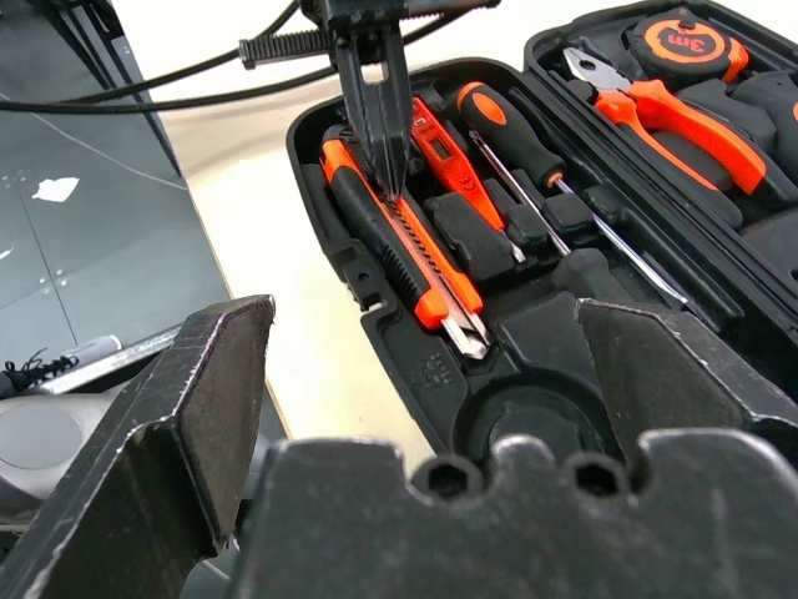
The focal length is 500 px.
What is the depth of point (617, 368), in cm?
8.9
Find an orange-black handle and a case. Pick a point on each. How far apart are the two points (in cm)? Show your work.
Orange-black handle: at (447, 161), depth ≈ 25.1 cm
Case: at (533, 386), depth ≈ 18.9 cm
Gap in the image plane ≈ 10.5 cm
Depth gap = 25.1 − 18.9 = 6.2 cm
Total distance = √(gap in the image plane² + depth gap²) = √(10.5² + 6.2²) = 12.2 cm
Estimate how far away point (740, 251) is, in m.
0.206
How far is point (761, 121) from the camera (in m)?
0.250
